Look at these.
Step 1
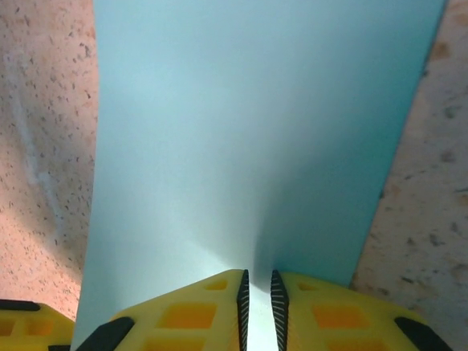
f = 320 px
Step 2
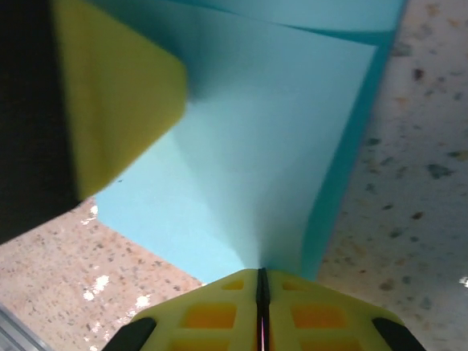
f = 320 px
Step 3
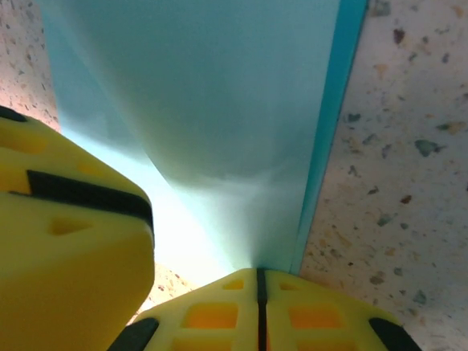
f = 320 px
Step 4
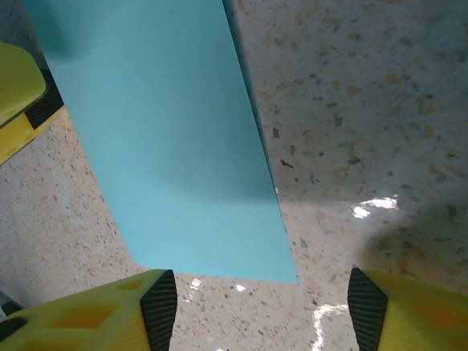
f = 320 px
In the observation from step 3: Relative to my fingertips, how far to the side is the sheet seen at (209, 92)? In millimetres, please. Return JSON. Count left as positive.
{"left_mm": 14}
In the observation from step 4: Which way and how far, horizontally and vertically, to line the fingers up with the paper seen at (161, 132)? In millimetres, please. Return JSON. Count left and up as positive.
{"left_mm": 39, "up_mm": 30}
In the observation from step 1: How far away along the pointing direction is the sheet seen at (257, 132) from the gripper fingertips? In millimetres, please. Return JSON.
{"estimate_mm": 7}
